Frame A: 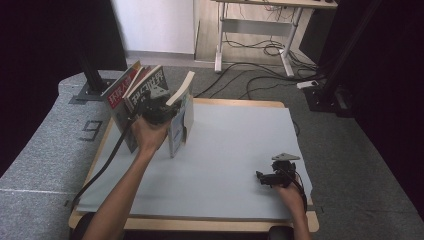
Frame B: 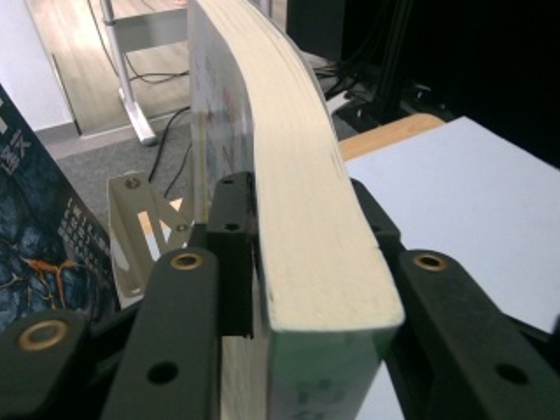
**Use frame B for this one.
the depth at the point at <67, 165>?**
1468 mm

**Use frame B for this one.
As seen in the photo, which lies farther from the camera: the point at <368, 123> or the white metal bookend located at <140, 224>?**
the point at <368, 123>

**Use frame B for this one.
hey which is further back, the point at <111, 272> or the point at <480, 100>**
the point at <480, 100>

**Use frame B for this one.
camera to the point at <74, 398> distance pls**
52 mm

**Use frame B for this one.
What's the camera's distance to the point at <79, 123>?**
1679 mm

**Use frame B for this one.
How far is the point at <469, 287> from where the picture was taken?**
69 mm

